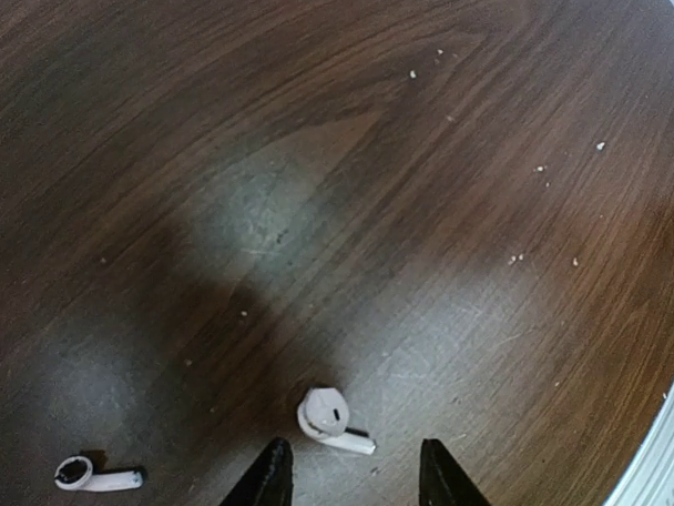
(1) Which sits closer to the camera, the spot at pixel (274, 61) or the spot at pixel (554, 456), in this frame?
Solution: The spot at pixel (274, 61)
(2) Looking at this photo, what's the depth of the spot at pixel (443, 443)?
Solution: Roughly 13.5 centimetres
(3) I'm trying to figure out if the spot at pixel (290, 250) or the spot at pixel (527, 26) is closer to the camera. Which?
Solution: The spot at pixel (290, 250)
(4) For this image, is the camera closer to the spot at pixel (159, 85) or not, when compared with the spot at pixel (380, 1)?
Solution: Yep
